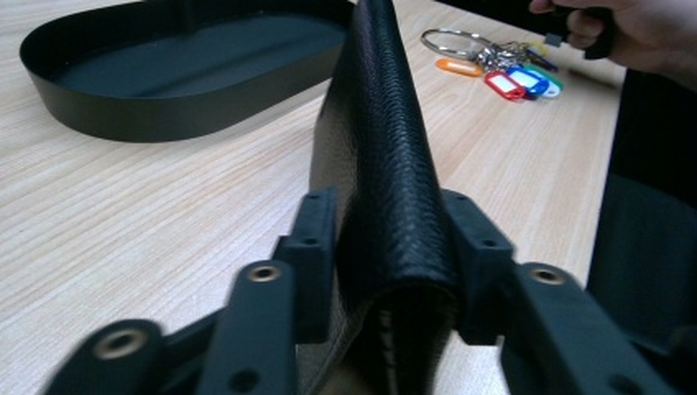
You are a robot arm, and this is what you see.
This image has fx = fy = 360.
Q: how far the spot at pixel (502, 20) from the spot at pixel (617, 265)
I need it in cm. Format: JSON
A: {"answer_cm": 47.1}
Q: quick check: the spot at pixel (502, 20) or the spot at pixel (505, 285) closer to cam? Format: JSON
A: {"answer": "spot at pixel (505, 285)"}
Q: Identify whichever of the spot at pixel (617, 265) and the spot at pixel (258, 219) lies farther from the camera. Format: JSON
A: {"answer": "spot at pixel (617, 265)"}
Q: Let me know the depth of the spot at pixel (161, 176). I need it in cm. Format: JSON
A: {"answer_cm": 20.3}
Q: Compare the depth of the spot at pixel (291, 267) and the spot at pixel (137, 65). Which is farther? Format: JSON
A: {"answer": "spot at pixel (137, 65)"}
